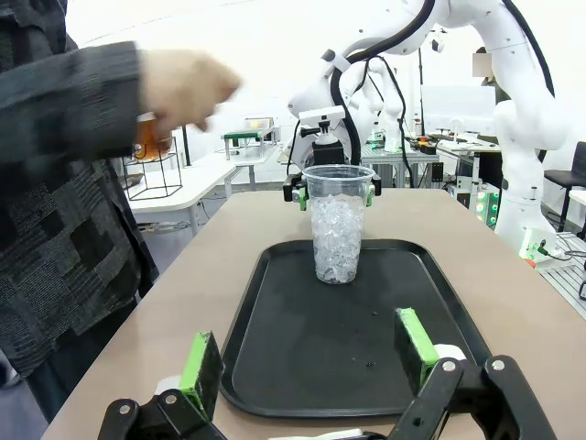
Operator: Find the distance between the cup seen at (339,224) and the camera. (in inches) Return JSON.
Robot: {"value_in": 15.8}
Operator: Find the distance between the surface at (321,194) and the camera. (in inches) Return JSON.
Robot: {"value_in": 15.5}
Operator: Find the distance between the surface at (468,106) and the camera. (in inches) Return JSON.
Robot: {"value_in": 80.9}
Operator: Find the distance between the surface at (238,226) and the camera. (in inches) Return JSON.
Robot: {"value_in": 26.2}
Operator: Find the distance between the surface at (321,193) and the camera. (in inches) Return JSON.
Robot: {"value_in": 15.5}
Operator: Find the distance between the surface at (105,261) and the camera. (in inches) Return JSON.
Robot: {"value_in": 16.7}
